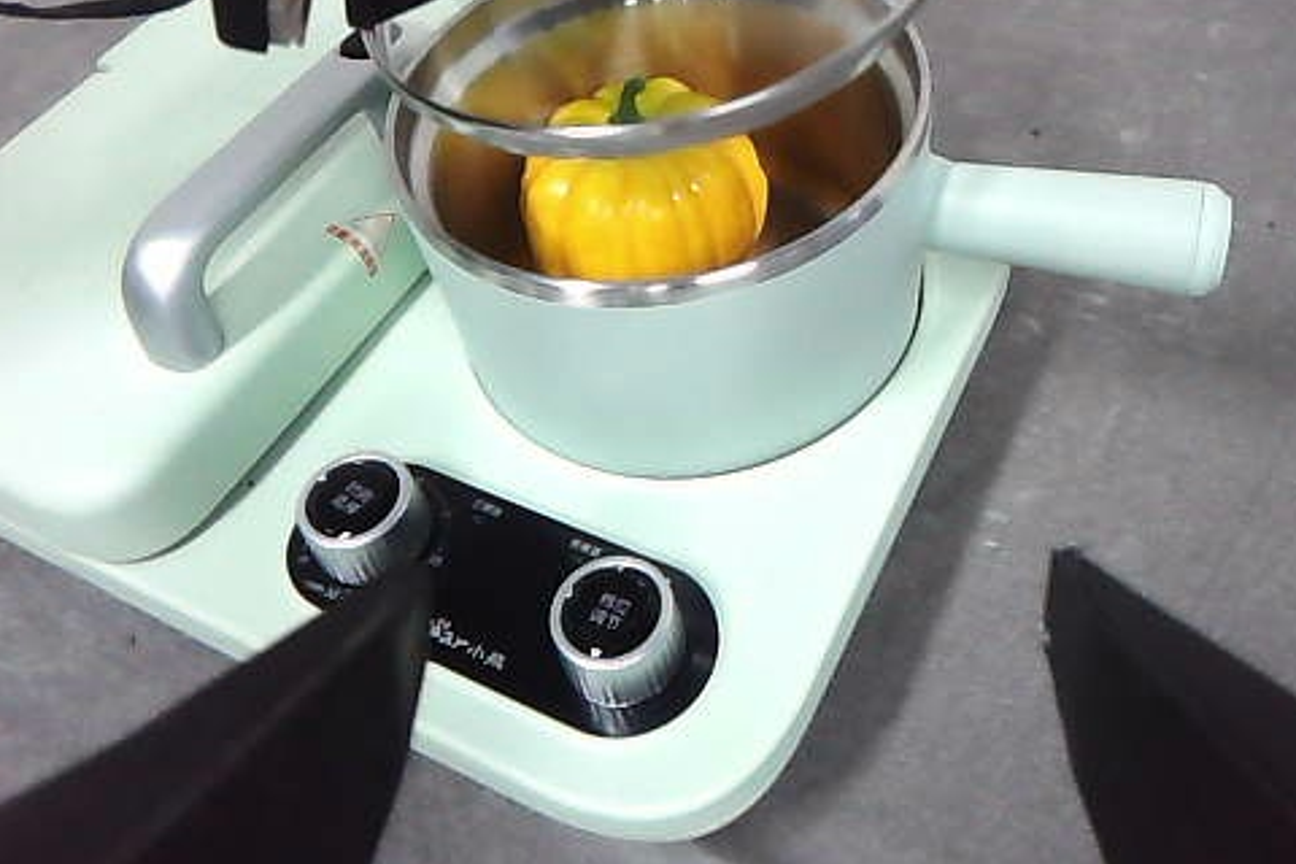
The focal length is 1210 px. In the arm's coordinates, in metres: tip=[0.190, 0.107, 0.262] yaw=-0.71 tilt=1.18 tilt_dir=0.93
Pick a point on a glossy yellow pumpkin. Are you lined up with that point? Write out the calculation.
Glossy yellow pumpkin: pixel (676, 211)
Going straight down, the gripper lands: below the picture
Error right in the picture ≈ -0.039 m
Error up in the picture ≈ 0.223 m
Picture right, in the arm's axes = (cos(yaw), sin(yaw)) = (cos(-0.71), sin(-0.71)) = (0.758, -0.652)
Picture up, in the arm's axes = (-sin(yaw), cos(yaw)) = (0.652, 0.758)
Move = error right × picture right + error up × picture up = -0.039 × (0.758, -0.652) + 0.223 × (0.652, 0.758) = (0.116, 0.194) m
New position = tip + move = (0.190, 0.107) + (0.116, 0.194) = (0.306, 0.301) m
Distance to move = √(0.116² + 0.194²) = 0.226 m
Lined up (within 0.02 m)? 0.226 ≥ 0.02, so no
